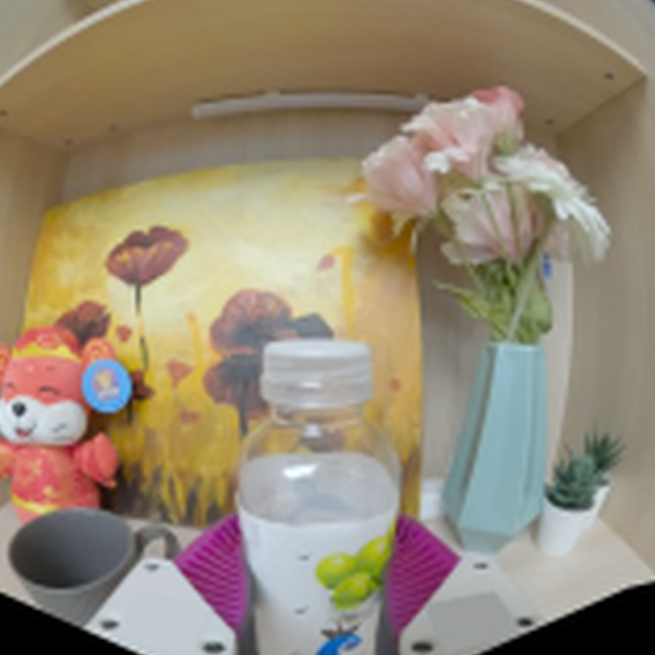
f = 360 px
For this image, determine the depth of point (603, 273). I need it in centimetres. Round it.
Estimated at 33 centimetres.
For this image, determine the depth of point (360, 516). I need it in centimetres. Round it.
Estimated at 9 centimetres.
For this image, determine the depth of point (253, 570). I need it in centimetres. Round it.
Estimated at 10 centimetres.
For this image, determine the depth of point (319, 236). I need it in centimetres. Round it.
Estimated at 35 centimetres.
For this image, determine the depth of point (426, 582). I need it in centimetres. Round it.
Estimated at 8 centimetres.
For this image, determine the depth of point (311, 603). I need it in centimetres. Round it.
Estimated at 9 centimetres.
